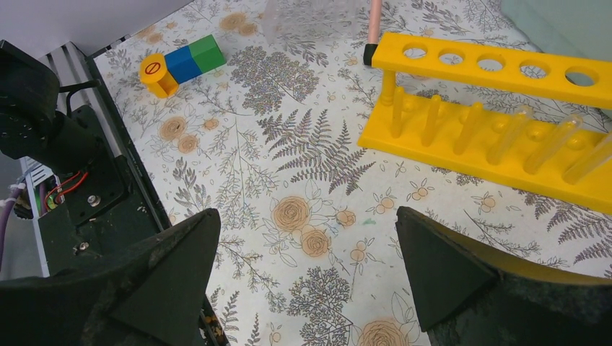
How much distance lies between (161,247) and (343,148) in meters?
0.28

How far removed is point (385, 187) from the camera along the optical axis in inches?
12.60

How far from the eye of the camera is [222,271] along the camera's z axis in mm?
309

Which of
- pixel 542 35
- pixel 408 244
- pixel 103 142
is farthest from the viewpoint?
pixel 103 142

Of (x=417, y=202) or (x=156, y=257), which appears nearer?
(x=156, y=257)

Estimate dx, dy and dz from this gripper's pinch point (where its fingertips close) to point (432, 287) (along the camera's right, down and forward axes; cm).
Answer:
(4.3, 2.0, -4.3)

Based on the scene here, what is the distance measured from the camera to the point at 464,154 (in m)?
0.31

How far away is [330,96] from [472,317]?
34.1 cm

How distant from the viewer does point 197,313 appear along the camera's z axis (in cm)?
12.1

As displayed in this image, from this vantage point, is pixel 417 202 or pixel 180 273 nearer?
pixel 180 273

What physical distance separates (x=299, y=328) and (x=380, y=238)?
0.11 metres

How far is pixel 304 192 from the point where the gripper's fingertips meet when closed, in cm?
18.5

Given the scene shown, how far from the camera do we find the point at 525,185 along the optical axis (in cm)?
28.8

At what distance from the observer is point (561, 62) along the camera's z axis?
244mm

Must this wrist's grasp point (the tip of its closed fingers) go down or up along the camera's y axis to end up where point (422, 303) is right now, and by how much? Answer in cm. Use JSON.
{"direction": "down", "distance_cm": 2.9}

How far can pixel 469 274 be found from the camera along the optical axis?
8.1cm

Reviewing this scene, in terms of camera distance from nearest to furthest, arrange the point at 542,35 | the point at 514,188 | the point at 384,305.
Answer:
the point at 384,305, the point at 514,188, the point at 542,35

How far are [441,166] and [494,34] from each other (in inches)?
8.37

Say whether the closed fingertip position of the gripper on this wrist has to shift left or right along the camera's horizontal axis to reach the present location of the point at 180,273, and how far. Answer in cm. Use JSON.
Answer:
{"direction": "left", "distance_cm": 4.2}

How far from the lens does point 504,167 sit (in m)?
0.29

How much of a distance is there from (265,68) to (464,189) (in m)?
0.30

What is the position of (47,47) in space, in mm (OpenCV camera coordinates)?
(-477, -237, 564)

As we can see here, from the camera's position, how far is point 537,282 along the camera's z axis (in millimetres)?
59

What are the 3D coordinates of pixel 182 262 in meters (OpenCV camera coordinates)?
(-0.043, 0.029, 0.107)

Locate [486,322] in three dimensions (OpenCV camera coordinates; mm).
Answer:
(42, 35, 73)

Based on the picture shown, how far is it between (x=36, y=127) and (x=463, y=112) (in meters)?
0.45

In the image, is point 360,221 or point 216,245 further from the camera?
point 360,221
